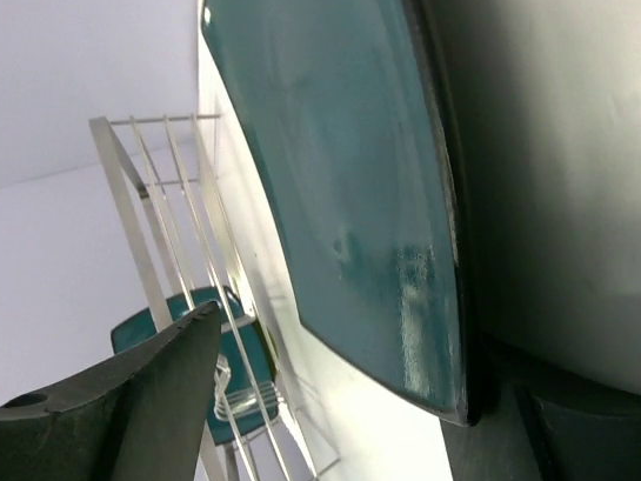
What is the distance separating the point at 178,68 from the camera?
502 mm

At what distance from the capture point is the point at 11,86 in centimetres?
44.1

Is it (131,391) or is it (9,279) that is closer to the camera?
(131,391)

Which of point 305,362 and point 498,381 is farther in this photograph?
point 305,362

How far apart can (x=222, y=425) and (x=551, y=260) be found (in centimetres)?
50.6

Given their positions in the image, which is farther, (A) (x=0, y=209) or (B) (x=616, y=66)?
(A) (x=0, y=209)

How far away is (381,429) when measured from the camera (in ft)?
0.851

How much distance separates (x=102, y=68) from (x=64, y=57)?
0.045 m

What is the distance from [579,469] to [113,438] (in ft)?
0.231

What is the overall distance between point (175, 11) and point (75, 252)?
1.587 ft

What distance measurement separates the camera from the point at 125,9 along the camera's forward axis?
377 mm

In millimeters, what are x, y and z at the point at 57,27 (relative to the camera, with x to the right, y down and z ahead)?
(-212, -172, 373)

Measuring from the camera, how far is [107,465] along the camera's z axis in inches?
2.92

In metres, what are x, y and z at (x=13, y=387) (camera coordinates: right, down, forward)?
(-0.470, 0.225, 0.707)

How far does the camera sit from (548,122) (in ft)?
0.280

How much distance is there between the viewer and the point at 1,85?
0.436 m

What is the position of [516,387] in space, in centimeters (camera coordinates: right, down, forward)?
(3.4, 2.6, 8.0)

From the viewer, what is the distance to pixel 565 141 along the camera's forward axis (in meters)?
0.083

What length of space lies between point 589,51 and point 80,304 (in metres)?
0.799

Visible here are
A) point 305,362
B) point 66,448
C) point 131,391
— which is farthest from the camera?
point 305,362

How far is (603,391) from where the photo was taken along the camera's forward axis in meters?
0.077

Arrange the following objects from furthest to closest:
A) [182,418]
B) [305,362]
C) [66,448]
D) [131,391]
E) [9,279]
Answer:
1. [9,279]
2. [305,362]
3. [182,418]
4. [131,391]
5. [66,448]

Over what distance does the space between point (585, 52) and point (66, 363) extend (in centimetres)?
82.0
